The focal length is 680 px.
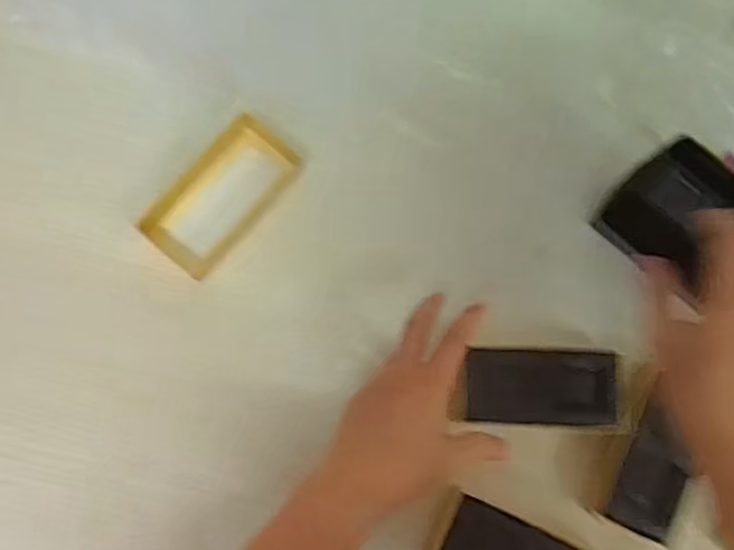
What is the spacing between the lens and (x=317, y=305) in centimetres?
49.8

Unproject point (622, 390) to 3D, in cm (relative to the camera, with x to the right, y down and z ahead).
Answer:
(17.7, 8.0, 46.8)

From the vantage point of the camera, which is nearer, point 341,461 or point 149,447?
point 341,461

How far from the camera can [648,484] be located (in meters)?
0.46

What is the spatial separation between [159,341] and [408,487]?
21.3 cm

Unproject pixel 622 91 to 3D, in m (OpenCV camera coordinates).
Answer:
(0.201, -0.145, 0.531)

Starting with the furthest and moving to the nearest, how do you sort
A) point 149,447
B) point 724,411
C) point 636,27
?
point 636,27 → point 149,447 → point 724,411

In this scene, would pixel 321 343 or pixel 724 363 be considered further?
pixel 321 343

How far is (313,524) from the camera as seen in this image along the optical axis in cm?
35.5

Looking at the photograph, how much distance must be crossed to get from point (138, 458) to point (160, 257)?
144 millimetres

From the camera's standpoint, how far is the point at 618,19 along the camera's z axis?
20.89 inches

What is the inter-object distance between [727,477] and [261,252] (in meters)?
0.33

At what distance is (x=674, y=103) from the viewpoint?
532 millimetres

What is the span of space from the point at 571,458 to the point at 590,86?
28.4 cm

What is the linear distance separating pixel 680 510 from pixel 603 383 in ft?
0.31

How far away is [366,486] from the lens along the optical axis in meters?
0.37

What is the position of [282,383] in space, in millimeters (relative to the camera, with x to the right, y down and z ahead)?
(-62, 79, 493)

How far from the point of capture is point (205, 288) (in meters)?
0.49

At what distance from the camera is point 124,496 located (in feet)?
1.56

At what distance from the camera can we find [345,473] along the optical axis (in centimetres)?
36.8

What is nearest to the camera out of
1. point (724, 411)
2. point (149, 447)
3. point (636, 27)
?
point (724, 411)

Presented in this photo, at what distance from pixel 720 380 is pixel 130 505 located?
386mm

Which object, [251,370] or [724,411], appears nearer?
[724,411]
